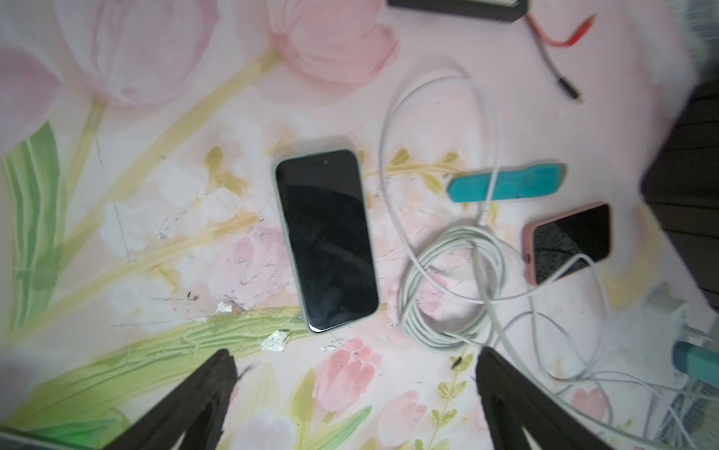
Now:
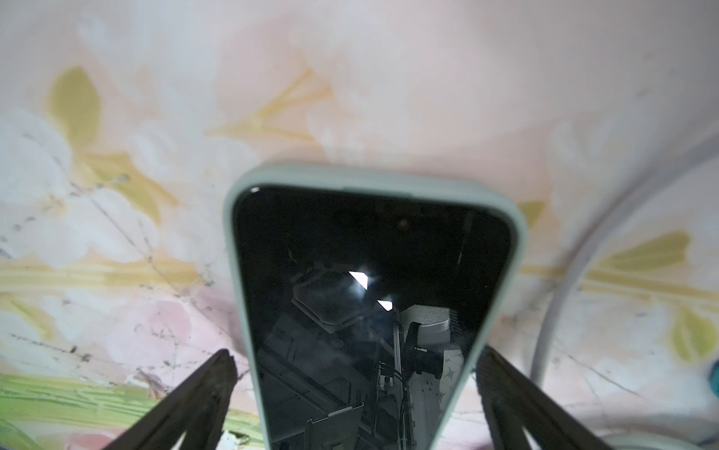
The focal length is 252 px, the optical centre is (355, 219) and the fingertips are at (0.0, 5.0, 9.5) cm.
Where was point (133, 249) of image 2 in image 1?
[229, 213]
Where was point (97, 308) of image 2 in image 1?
[207, 256]
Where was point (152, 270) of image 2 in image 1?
[237, 221]
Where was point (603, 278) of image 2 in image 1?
[393, 169]
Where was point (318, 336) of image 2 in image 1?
[308, 225]
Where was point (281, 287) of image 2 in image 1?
[292, 204]
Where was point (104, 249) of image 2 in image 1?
[216, 218]
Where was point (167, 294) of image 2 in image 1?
[243, 233]
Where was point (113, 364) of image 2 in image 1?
[210, 298]
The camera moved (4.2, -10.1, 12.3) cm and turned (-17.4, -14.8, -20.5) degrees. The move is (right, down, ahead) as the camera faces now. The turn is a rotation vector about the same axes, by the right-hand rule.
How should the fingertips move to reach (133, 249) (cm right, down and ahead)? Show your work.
Same point in image 1: (229, 213)
Lens distortion: small
Without the rotation = (229, 213) rotated by (17.4, 14.8, 20.5) degrees = (319, 106)
Disparity in x = 319 - 133 = 186 px
Pixels from centre = 319 - 355 = -36 px
Depth = (focal length * move right - pixels from centre * move ahead) / disparity = (252 * 4.2 - (-36) * 12.3) / 186 = (1058.4 - (-442.8)) / 186 = 1501.2 / 186 = 8.1 cm
Right of the camera = (x - centre x) * depth / focal length = (133 - 355) * 8.1 / 252 = -7.1 cm
Down from the camera = (y - centre y) * depth / focal length = (249 - 219) * 8.1 / 252 = 1.0 cm
Offset = (right, down, depth) - fingertips = (-7.1, 1.0, 8.1) - (0.0, 5.0, 9.5) = (-7.1, -4.0, -1.4) cm
If I closed now, would that point be between the fingertips? no
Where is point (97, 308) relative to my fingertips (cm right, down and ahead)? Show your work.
Same point in image 1: (207, 256)
Lens distortion: small
Without the rotation = (207, 256) rotated by (17.4, 14.8, 20.5) degrees = (291, 141)
Disparity in x = 291 - 97 = 194 px
Pixels from centre = 291 - 355 = -64 px
Depth = (focal length * move right - pixels from centre * move ahead) / disparity = (252 * 4.2 - (-64) * 12.3) / 194 = (1058.4 - (-787.2)) / 194 = 1845.6 / 194 = 9.5 cm
Right of the camera: about -9.8 cm
Down from the camera: about 3.2 cm
Offset = (right, down, depth) - fingertips = (-9.8, 3.2, 9.5) - (0.0, 5.0, 9.5) = (-9.8, -1.8, 0.0) cm
If I closed now, would that point be between the fingertips? no
